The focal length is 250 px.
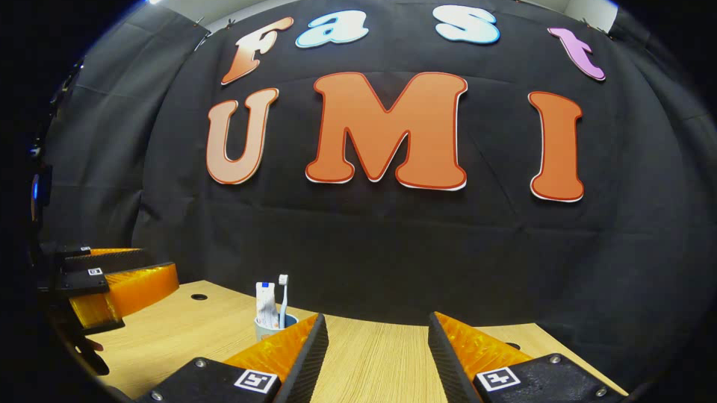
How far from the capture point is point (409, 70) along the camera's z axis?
437mm

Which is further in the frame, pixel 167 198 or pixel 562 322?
pixel 167 198

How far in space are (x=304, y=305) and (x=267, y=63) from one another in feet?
2.409

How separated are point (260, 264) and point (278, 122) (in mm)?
399

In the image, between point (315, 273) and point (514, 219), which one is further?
point (315, 273)

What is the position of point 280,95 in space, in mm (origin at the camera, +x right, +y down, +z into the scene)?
(-197, -301, 526)

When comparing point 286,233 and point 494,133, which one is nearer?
point 494,133

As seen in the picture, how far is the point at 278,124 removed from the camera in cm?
52.7

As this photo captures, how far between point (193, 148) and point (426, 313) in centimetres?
82.8

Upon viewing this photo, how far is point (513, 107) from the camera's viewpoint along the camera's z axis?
38.0cm

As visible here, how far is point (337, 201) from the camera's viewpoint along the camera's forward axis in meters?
0.481

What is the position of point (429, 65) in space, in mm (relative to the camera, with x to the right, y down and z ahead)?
(144, -336, 423)

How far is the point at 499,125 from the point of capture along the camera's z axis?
0.389 m

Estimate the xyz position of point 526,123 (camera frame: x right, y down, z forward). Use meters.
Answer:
(0.337, -0.188, 0.376)

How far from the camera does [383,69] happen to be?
45.3cm

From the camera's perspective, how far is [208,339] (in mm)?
343

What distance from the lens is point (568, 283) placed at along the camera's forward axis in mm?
352

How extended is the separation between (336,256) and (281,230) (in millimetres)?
145

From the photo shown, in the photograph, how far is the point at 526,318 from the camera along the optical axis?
38.7cm

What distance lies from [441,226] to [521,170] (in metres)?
0.206

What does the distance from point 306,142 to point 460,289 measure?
0.483 m
